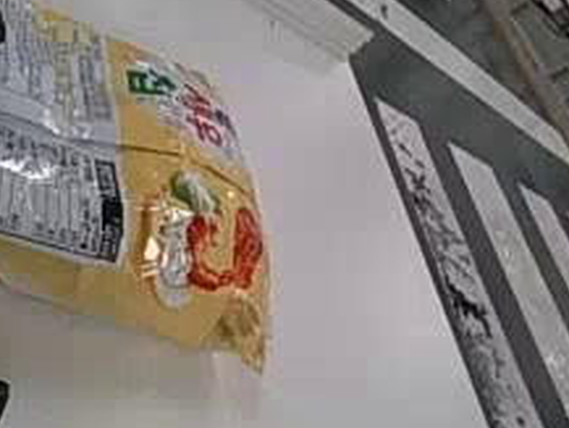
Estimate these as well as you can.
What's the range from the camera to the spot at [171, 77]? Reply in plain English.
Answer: In this image, the depth of the spot at [171, 77] is roughly 0.310 meters.
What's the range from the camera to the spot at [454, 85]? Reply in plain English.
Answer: In this image, the depth of the spot at [454, 85] is roughly 4.204 meters.
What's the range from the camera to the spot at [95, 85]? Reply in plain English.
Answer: In this image, the depth of the spot at [95, 85] is roughly 0.271 meters.
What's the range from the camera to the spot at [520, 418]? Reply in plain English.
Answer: In this image, the depth of the spot at [520, 418] is roughly 2.353 meters.
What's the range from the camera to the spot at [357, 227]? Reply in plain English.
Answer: In this image, the depth of the spot at [357, 227] is roughly 0.512 meters.
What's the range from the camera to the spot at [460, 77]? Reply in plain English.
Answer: In this image, the depth of the spot at [460, 77] is roughly 4.453 meters.
